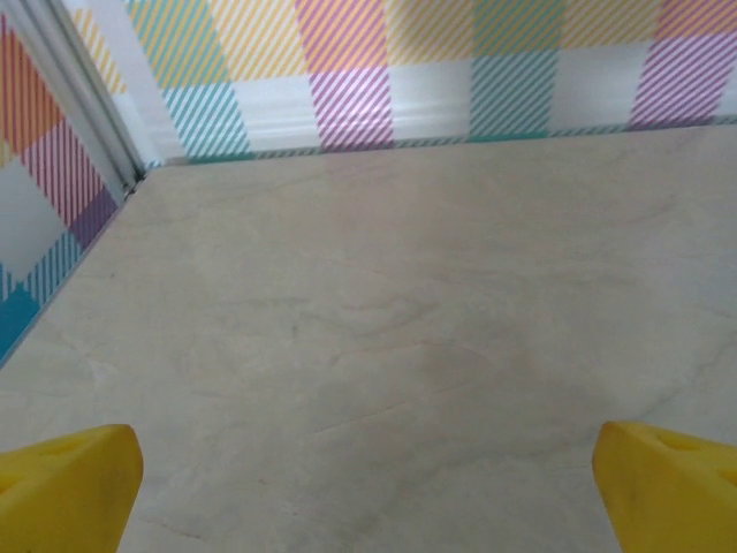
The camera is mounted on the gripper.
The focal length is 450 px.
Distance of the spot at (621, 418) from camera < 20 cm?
no

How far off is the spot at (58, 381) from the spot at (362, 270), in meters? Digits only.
0.238

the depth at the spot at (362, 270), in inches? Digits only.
14.5

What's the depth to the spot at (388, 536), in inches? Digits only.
8.8

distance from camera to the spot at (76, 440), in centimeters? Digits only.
8.3

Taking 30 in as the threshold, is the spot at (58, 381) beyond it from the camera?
no

